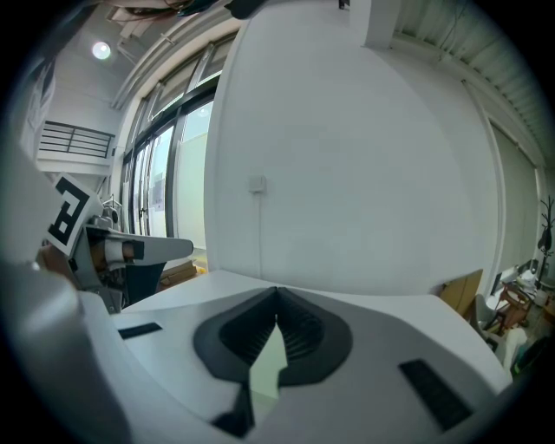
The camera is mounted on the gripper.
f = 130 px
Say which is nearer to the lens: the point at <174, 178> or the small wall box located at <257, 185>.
the small wall box located at <257, 185>

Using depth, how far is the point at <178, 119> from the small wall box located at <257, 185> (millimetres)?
1739 millimetres

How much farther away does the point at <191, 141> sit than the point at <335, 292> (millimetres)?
636 millimetres

